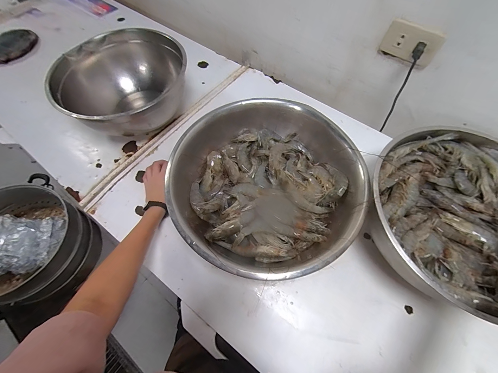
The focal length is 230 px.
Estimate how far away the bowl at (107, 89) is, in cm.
62.2
